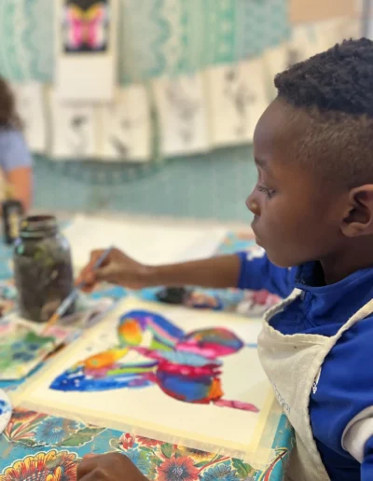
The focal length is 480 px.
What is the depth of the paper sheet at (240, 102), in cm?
155.7
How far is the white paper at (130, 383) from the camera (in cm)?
62.9
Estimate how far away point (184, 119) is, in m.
1.630
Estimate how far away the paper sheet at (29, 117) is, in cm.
181.6
